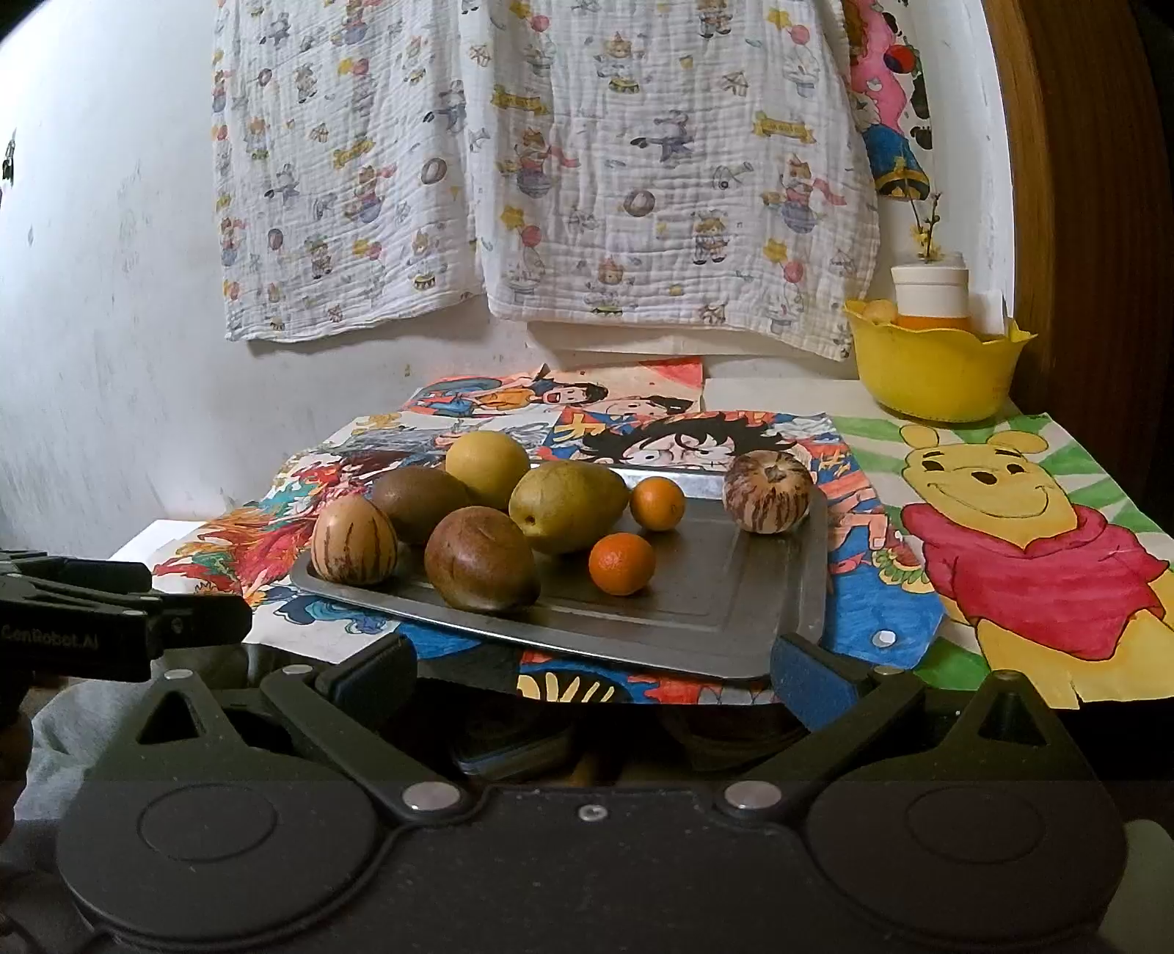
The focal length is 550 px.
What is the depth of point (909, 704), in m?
0.070
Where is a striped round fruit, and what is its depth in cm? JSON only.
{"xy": [767, 490], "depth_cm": 29.5}
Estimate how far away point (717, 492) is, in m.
0.369
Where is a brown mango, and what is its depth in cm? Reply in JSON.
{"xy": [481, 560], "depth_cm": 24.8}
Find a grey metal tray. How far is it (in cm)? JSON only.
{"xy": [734, 610], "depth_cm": 26.0}
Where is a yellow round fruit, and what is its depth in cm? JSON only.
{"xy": [486, 468], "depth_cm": 36.0}
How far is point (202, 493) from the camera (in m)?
1.001
